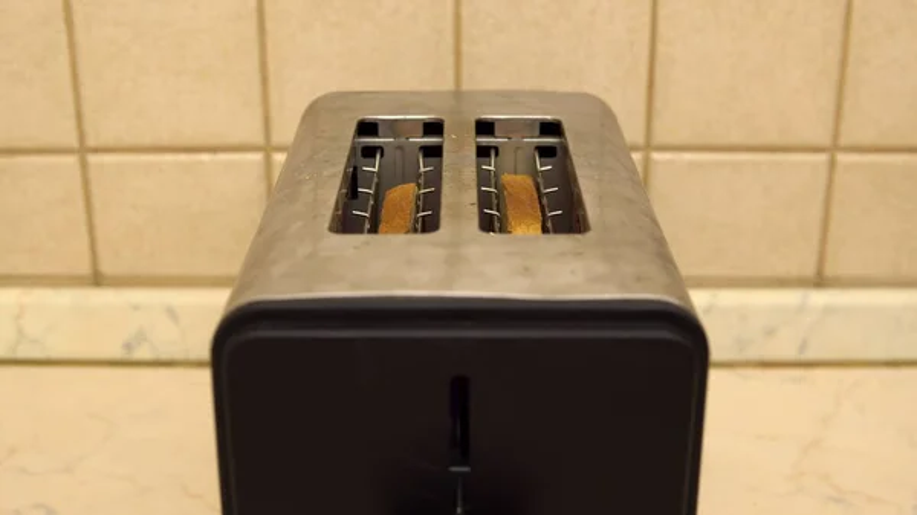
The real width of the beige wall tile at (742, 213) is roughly 96 mm.
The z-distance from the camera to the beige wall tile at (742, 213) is 996 mm.
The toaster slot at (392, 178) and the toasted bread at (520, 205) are 74 mm apart.
